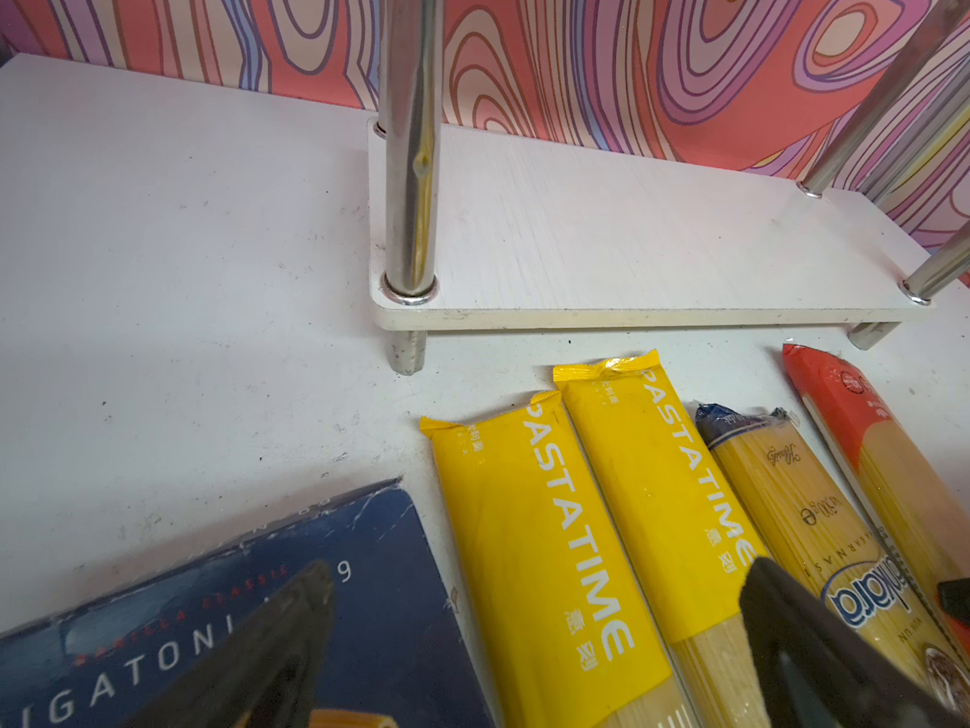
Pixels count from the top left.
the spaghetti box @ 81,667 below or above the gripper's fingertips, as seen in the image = below
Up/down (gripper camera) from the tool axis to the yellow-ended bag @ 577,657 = down
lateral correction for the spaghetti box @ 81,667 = left
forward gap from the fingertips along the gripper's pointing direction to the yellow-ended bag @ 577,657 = 4.3 cm
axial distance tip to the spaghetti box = 0.6 cm
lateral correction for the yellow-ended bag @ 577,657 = right
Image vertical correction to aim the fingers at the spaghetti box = down
